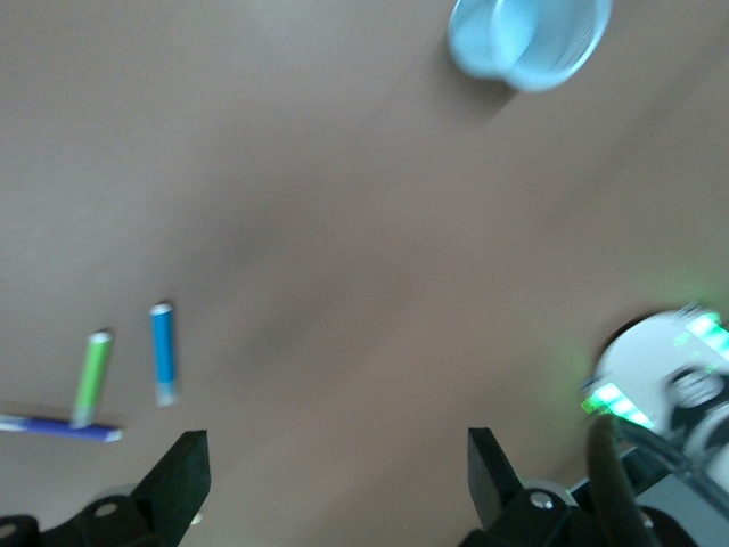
At which pixel can you see the blue cup, and how far away, in centimetres?
column 529, row 40, 40 cm
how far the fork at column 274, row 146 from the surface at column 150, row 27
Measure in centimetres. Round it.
I can't tell, because I don't see any fork.
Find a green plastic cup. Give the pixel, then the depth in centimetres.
I'd need a view that shows the green plastic cup, and this one doesn't.
